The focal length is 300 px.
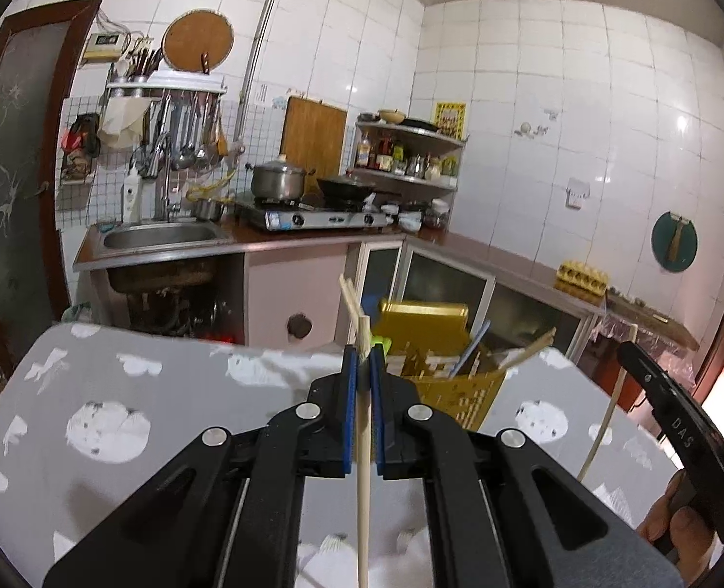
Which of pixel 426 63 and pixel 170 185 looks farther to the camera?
pixel 426 63

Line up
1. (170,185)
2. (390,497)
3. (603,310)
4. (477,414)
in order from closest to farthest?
(390,497) → (477,414) → (603,310) → (170,185)

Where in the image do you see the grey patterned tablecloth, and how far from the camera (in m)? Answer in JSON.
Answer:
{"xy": [120, 408], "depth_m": 0.258}

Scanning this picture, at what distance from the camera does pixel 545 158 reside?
143.6cm

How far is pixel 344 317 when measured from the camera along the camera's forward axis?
1570 mm

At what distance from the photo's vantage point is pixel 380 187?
2035 millimetres

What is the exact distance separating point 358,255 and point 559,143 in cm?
140.1

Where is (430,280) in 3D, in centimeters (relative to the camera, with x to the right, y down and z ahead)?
(36.4, -7.0, 156.9)

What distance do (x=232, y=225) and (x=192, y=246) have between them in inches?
14.71

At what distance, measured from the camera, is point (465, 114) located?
1.727 metres

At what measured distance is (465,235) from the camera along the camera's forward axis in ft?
6.355

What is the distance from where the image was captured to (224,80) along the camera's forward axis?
3.529 feet

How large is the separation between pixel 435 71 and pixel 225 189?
1775mm

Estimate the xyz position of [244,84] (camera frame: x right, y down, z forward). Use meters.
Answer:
(-0.599, -1.048, 1.154)

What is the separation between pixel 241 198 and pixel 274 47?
2.874 feet

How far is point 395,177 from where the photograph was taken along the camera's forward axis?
175.2 cm

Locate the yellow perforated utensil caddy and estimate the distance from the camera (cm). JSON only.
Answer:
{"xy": [460, 389], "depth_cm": 27.2}

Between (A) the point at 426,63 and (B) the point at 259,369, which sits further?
(A) the point at 426,63

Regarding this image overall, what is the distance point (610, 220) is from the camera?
123.2 centimetres
